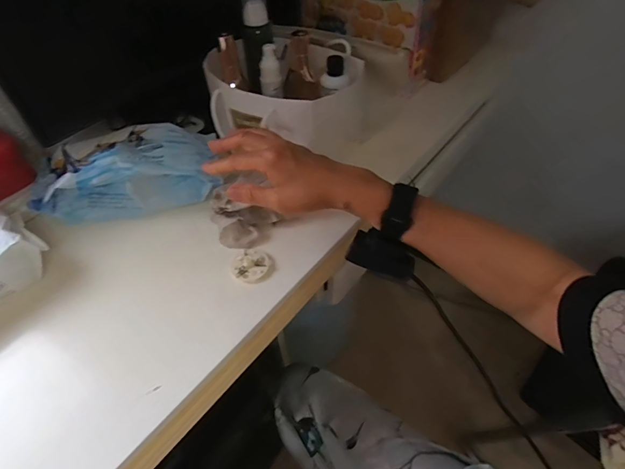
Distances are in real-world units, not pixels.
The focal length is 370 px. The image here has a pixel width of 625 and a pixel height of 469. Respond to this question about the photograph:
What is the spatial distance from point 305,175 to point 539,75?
0.533 meters

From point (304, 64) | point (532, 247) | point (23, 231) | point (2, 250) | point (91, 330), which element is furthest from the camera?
point (304, 64)

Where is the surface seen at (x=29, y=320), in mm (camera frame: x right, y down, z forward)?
(-333, 102, 433)

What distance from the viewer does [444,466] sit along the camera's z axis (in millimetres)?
494

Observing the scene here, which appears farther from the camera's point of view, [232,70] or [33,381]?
[232,70]

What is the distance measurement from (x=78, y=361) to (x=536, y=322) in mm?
527

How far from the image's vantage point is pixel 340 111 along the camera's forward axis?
515 mm

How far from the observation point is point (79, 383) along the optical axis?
17.97 inches

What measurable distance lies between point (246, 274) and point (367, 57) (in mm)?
364

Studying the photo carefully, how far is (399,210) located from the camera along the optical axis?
35.8 cm

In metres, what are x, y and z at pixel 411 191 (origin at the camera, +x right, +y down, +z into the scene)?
(0.102, -0.044, 0.381)

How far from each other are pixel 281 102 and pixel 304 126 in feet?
0.136

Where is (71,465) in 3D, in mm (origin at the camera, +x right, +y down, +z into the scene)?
(-279, 268, 425)

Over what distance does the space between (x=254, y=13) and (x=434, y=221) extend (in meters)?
0.381

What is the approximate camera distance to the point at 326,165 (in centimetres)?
36.5

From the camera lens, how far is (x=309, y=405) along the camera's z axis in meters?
0.571

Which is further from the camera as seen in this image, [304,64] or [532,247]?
[304,64]

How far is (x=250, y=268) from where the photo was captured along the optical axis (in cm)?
42.2

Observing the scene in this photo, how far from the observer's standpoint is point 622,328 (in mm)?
261

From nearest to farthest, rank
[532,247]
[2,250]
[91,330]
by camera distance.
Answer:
1. [532,247]
2. [2,250]
3. [91,330]

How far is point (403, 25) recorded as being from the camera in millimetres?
578

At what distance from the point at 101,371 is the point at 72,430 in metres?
0.069
